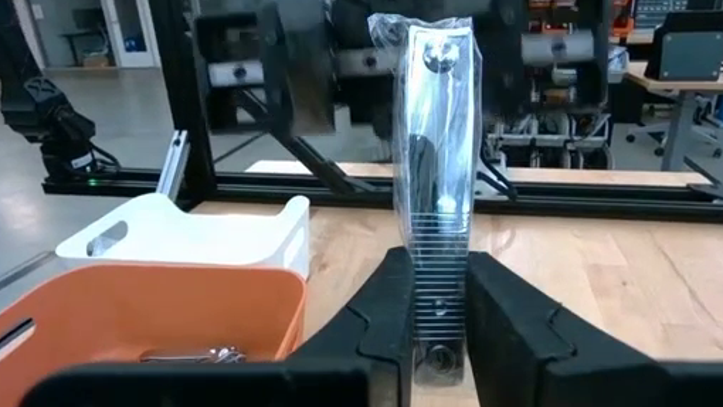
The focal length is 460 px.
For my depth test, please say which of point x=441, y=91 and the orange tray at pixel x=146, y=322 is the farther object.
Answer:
The orange tray at pixel x=146, y=322
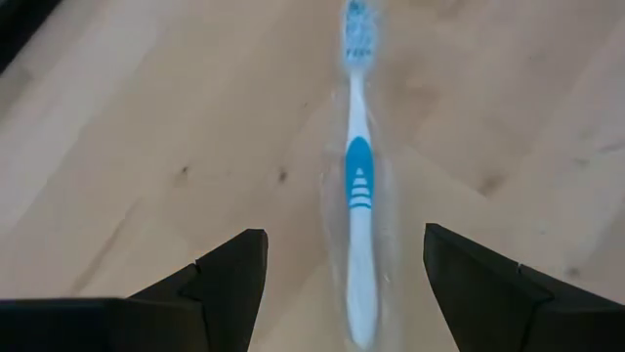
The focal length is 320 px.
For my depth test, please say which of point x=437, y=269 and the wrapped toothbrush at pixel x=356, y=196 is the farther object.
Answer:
The wrapped toothbrush at pixel x=356, y=196
